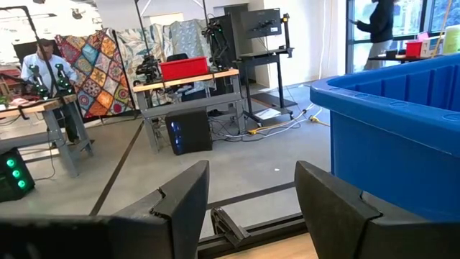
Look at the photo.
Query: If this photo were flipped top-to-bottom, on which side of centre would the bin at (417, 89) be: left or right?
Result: right
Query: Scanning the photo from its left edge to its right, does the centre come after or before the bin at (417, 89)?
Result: before
